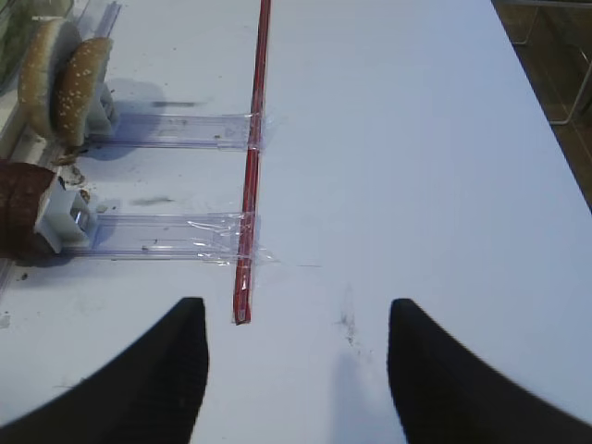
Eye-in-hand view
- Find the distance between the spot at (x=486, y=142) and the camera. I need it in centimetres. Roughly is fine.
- The camera is 38 centimetres from the spot at (x=486, y=142).
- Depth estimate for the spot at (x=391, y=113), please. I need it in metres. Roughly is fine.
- Estimated at 0.39 metres.
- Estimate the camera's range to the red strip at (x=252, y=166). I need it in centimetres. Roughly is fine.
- Estimated at 35 centimetres.
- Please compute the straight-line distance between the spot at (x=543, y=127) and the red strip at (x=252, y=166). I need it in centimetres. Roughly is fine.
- About 25 centimetres, straight-line.
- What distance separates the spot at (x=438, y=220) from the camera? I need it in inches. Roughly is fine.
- The spot at (x=438, y=220) sits about 13 inches away.
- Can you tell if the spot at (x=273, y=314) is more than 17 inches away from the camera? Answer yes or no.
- no
